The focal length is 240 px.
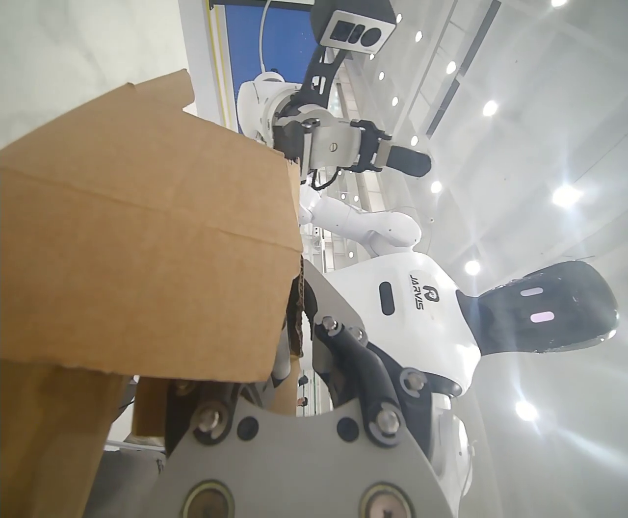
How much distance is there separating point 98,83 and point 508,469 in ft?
18.808

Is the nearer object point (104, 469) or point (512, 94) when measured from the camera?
point (104, 469)

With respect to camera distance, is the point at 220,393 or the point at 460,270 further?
the point at 460,270

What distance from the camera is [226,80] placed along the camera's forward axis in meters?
2.657

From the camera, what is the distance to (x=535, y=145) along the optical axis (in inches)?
133.11

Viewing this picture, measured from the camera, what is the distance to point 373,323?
430mm

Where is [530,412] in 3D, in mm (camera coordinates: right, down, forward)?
(3420, 2217, 3160)

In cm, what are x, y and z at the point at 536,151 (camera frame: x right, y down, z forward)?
(370.0, -175.6, 337.5)

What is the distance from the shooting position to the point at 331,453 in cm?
5.2

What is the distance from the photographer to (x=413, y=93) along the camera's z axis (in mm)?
5203

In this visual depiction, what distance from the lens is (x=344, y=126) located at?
0.215 meters

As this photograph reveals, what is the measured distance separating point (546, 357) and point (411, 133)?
16.884 feet

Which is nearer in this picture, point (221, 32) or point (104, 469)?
point (104, 469)

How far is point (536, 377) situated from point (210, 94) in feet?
18.545

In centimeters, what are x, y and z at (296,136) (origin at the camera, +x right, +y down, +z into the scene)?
(-0.3, -10.5, 19.3)

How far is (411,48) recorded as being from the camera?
502.7 cm

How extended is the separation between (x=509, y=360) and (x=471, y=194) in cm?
296.1

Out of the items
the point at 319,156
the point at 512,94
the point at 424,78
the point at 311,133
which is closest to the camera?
the point at 311,133

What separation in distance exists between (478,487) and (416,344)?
18.074 ft

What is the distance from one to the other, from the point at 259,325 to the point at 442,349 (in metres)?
0.443

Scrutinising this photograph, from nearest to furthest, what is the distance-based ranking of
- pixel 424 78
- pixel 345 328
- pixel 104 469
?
pixel 345 328, pixel 104 469, pixel 424 78

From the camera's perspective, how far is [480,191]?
13.785ft

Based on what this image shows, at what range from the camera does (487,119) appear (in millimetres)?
3979
